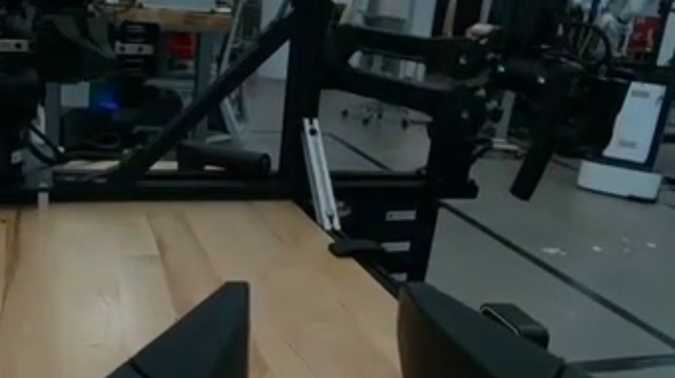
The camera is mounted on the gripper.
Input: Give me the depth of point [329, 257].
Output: 0.680m
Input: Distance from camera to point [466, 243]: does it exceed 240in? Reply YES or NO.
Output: NO
